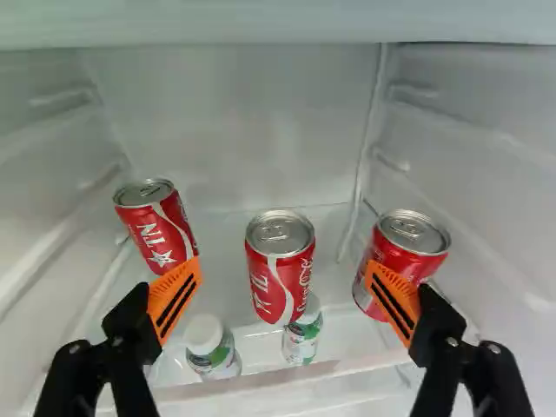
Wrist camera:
What is the distance between the camera and the red can at (282, 268), in cm? 15.1 centimeters
From the viewpoint of this shot, is the shelf at (221, 261) under 80 centimeters away? (Y/N) Y
Distance of the spot at (241, 212) relative to the shelf at (221, 261), in cm? 10.3 centimeters
How far off is the red can at (282, 268) from the spot at (60, 305), in cm? 21.8 centimeters
Need depth of the spot at (473, 253) from the camera. Use cm. 19.5 centimeters
So how far away from us is the spot at (70, 67) in this picture, in cm? 21.4 centimeters
What distance is the spot at (60, 305) from the camera at, in cm? 18.7 centimeters
Quick one: the spot at (493, 314) nearer the lens than the spot at (134, 116)? (Y/N) Y
